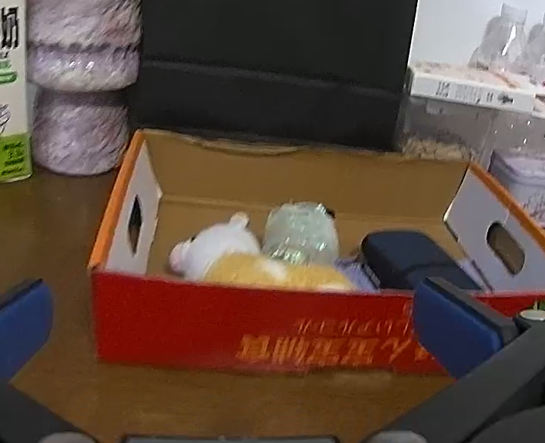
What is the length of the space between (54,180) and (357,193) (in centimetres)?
30.2

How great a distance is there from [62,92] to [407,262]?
1.143 ft

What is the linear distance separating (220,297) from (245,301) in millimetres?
14

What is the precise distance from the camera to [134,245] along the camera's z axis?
406 mm

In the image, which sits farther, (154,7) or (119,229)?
(154,7)

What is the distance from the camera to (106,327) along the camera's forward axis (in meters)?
0.320

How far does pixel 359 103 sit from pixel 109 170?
0.267m

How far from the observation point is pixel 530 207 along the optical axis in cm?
58.1

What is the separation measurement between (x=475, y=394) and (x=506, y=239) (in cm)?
42.3

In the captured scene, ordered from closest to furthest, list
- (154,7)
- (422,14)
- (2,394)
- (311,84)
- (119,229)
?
(2,394) → (119,229) → (154,7) → (311,84) → (422,14)

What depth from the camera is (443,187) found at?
1.819 feet

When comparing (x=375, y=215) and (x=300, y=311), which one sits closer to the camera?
(x=300, y=311)

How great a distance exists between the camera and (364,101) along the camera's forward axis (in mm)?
537

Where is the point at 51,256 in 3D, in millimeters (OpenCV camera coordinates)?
(-176, 31, 428)

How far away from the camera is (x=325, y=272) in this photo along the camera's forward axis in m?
0.368

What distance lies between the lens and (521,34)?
23.83 inches

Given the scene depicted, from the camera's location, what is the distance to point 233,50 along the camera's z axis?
513mm

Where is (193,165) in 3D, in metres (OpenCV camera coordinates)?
(-0.073, -0.051, 0.518)

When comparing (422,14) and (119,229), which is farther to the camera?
(422,14)

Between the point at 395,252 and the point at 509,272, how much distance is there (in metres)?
0.106

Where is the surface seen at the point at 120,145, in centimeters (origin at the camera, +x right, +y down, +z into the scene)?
(-15.9, -7.8, 57.3)

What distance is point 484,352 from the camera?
0.359 ft

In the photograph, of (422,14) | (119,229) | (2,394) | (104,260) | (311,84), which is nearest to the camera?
(2,394)
